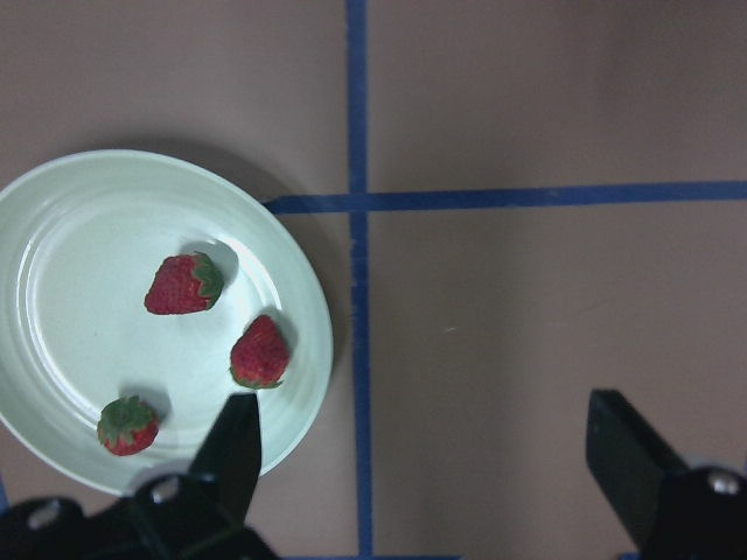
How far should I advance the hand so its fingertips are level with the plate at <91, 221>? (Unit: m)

Approx. 0.149 m

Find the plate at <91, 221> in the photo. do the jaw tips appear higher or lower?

Lower

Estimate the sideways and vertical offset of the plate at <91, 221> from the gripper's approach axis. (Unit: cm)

Left: 17.5 cm; up: 4.0 cm

